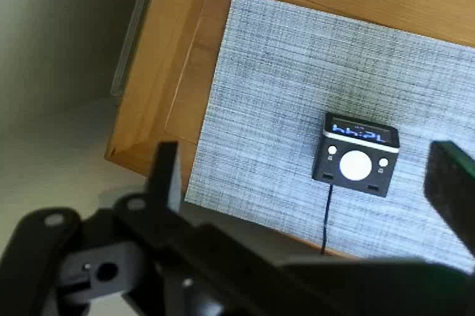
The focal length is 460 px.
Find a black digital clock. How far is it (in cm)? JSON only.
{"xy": [357, 154], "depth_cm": 58.3}
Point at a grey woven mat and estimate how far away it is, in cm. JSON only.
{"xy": [277, 79], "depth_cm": 65.9}
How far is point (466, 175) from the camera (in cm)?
13.4
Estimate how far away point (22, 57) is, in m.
0.86
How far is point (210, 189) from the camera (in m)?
0.71
